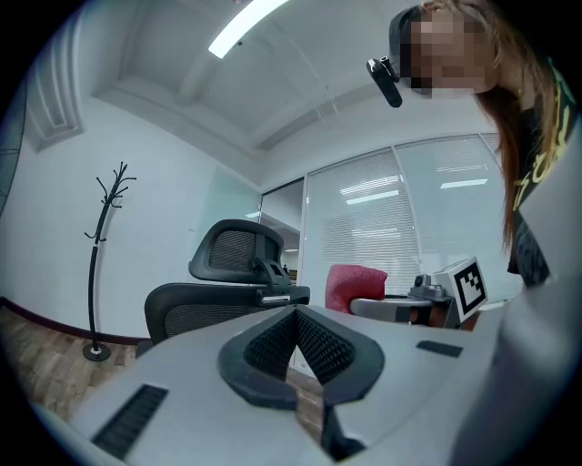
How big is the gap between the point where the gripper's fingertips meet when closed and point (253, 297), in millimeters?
230

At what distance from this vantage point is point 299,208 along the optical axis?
1796 millimetres

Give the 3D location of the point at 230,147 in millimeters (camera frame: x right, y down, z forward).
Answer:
(-1073, -1493, 2015)

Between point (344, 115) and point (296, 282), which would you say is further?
point (344, 115)

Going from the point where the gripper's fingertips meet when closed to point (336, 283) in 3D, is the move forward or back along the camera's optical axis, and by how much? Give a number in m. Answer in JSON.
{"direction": "forward", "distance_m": 0.068}

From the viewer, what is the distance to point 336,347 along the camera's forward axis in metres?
0.063

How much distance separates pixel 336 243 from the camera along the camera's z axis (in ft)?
4.360

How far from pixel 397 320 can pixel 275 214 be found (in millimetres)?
2006

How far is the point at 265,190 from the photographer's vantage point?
90.09 inches

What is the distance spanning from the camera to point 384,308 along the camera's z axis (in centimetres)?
13.6

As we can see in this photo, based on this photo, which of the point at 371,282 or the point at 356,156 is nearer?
the point at 371,282

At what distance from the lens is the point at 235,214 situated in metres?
1.914

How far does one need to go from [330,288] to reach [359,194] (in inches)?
54.46

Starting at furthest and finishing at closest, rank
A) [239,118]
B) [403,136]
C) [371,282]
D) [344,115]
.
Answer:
[239,118], [344,115], [403,136], [371,282]

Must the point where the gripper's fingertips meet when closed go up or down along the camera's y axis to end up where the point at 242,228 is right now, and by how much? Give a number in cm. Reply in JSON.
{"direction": "up", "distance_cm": 7.0}

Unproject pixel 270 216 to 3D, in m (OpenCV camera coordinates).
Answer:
(-0.349, -0.286, 2.111)

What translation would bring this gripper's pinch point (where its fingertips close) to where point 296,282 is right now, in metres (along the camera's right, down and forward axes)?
(0.036, 0.480, 1.359)

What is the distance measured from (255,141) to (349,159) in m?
1.900

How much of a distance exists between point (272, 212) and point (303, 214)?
2.113 ft

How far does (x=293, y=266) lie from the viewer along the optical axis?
1.686 m

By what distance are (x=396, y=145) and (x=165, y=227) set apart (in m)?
2.681

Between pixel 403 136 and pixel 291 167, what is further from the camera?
pixel 291 167

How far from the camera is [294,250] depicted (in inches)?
68.30

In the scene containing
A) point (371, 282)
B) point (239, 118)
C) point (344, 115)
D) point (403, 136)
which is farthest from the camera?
point (239, 118)

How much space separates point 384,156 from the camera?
122.4 centimetres

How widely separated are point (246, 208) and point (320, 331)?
2184 millimetres

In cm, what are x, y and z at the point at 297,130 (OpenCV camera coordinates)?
(9.2, -196.1, 222.5)
